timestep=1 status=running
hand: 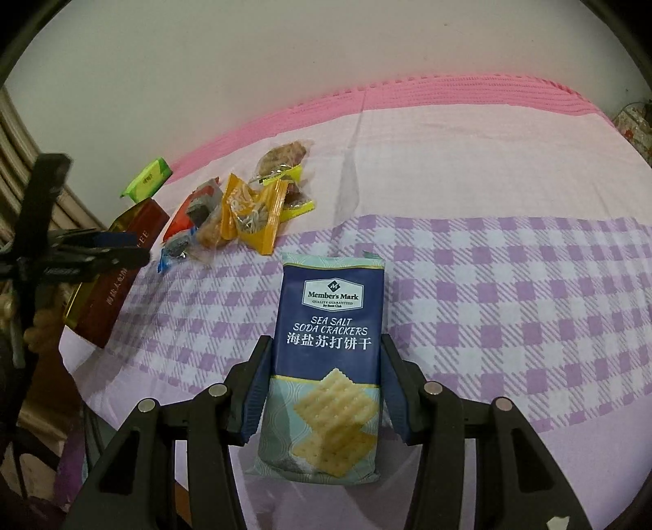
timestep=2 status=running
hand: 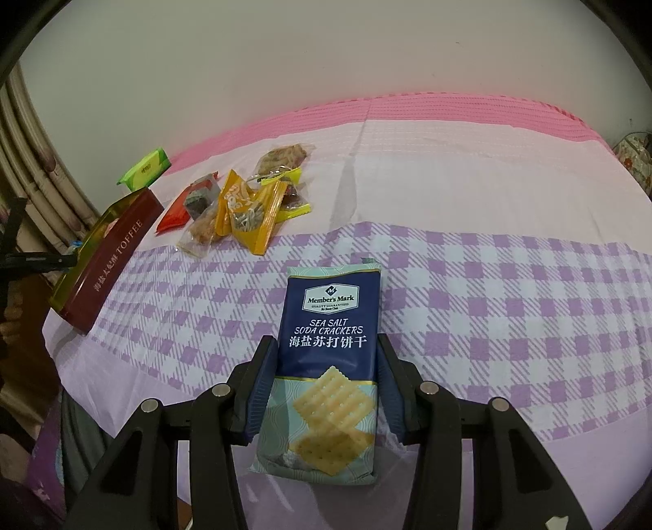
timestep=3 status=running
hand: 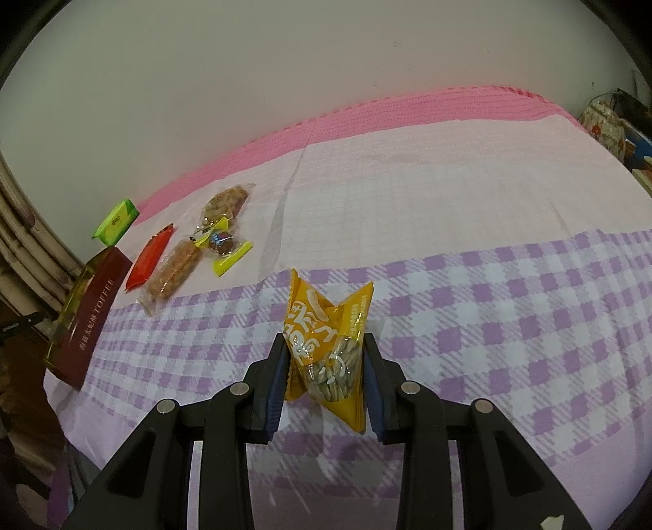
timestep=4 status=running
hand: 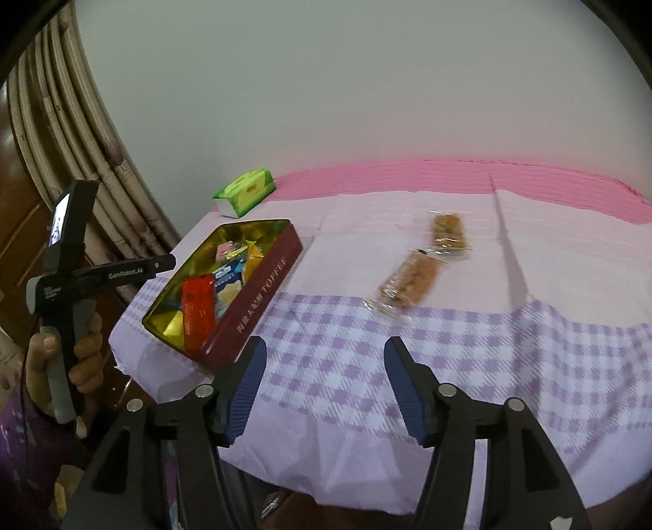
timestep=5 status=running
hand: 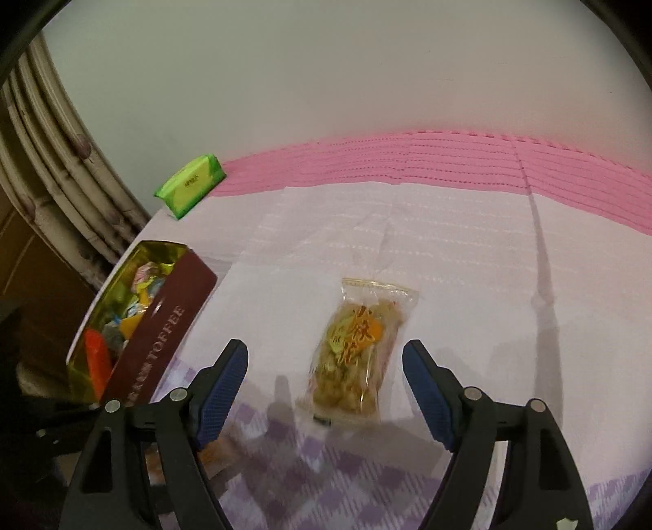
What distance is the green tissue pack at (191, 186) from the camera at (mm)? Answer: Maybe 398 millimeters.
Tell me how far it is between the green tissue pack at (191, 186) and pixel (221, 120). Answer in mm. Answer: The distance is about 159 millimeters.
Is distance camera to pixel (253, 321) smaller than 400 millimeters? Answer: yes
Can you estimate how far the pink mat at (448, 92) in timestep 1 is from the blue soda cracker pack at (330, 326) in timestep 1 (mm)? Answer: roughly 409 millimeters
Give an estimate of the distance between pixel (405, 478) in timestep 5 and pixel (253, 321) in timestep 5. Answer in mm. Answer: 160 millimeters
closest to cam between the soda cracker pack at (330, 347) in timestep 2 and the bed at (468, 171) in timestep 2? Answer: That's the soda cracker pack.
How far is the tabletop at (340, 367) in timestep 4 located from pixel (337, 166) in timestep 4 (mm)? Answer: The distance is about 507 millimeters.
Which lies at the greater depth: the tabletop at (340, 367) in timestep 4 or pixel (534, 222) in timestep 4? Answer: Pixel (534, 222) in timestep 4 is the more distant one.
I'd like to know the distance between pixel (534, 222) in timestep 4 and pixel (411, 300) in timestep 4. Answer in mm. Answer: Around 248 millimeters, point to point.
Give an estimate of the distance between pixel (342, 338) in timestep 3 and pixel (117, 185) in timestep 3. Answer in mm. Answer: Approximately 806 millimeters.
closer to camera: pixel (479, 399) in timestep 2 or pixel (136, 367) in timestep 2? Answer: Pretty sure it's pixel (479, 399) in timestep 2.
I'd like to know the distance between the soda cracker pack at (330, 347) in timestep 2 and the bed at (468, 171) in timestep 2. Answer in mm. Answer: Looks like 208 millimeters.
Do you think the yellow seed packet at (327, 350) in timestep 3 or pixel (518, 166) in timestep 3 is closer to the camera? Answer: Looks like the yellow seed packet at (327, 350) in timestep 3.
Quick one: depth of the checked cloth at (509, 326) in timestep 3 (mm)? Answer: I'd estimate 109 millimeters.
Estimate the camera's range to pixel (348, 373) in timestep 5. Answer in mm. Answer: Roughly 132 millimeters from the viewpoint.
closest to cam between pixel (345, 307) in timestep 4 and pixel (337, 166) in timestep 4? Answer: It's pixel (345, 307) in timestep 4.
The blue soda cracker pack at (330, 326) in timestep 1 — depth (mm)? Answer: That's 116 millimeters.
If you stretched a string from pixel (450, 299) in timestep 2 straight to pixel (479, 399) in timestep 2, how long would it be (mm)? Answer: Approximately 60 millimeters.
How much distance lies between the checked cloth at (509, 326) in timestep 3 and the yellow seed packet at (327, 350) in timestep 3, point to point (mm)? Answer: Estimated: 100 millimeters.
